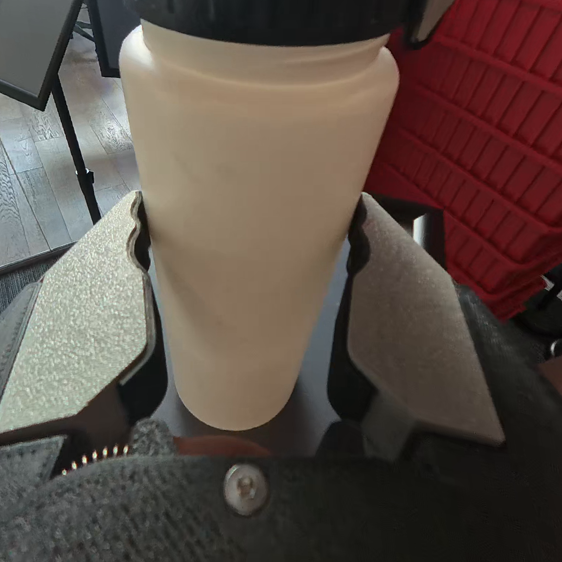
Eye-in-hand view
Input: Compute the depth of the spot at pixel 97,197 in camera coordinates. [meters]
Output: Around 1.748m.
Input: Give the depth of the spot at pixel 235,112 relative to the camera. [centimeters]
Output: Around 7.0cm.
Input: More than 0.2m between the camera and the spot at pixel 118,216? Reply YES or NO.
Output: NO.
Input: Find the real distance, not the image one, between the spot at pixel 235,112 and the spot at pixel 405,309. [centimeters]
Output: Around 5.6cm.
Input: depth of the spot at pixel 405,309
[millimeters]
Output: Around 87mm.
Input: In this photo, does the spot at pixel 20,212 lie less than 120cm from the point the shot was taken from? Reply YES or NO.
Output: NO.
